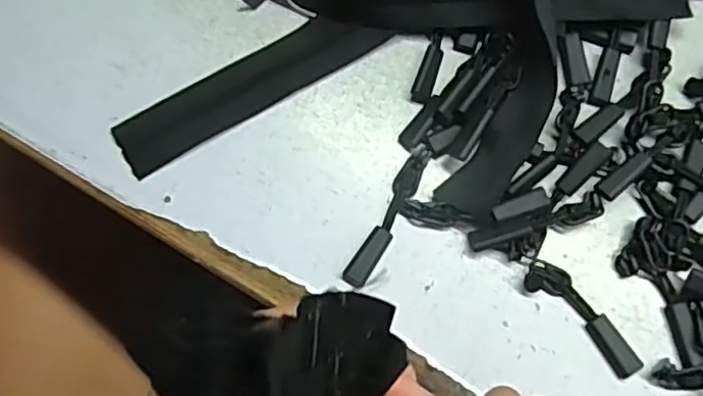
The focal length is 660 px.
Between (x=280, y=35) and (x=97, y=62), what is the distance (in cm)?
8.0

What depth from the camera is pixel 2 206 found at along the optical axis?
1.368 feet

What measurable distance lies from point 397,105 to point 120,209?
0.400 feet

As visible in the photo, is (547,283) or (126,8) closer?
(547,283)

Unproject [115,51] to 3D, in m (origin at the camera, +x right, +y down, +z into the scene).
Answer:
(-0.103, -0.064, 0.288)

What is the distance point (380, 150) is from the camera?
272 mm

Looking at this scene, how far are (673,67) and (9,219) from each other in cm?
38.5

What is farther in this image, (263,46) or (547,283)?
(263,46)

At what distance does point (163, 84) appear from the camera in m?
0.283

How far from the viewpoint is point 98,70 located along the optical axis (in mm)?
283

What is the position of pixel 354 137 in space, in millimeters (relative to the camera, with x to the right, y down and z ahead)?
(1, -25, 274)

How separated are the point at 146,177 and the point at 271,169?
0.169 ft

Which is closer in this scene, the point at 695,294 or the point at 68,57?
the point at 695,294

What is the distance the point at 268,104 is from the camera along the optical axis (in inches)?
11.00

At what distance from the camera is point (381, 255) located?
0.259 meters

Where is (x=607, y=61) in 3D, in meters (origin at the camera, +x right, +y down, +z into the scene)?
(0.107, -0.057, 0.275)

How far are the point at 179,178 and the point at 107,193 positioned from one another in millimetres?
30

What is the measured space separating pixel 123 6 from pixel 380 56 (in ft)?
0.381

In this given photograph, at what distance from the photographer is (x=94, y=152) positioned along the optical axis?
10.84 inches

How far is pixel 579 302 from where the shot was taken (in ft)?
0.825

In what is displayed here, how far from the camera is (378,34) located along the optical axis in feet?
0.933
